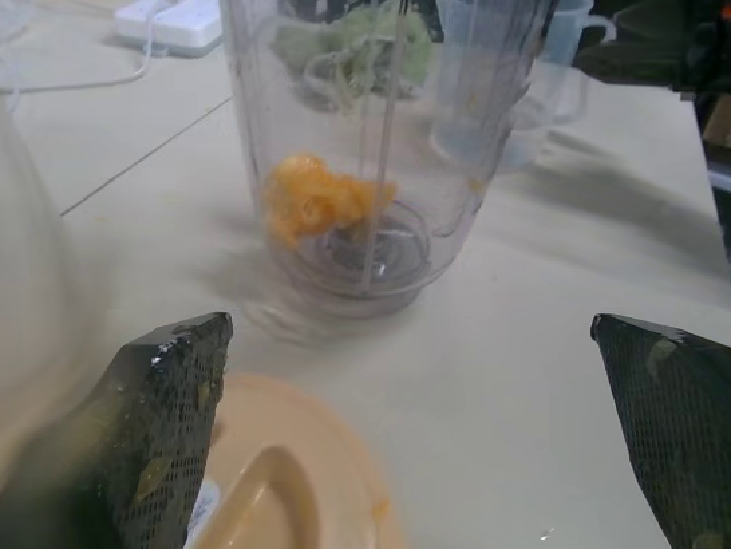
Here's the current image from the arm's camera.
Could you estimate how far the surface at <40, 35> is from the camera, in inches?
Looks like 18.9 in.
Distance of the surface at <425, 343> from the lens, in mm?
252 mm from the camera.
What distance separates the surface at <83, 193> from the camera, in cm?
Maybe 31.2 cm.
